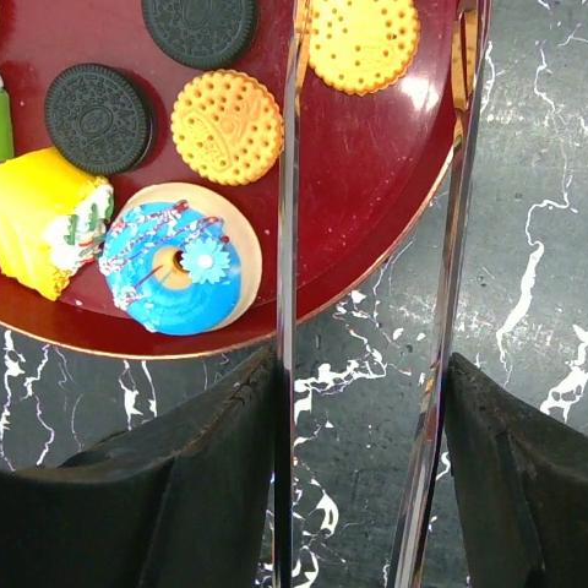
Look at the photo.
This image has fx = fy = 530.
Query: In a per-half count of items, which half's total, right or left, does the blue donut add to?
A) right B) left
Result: B)
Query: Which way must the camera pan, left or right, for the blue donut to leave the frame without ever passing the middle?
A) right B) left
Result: A)
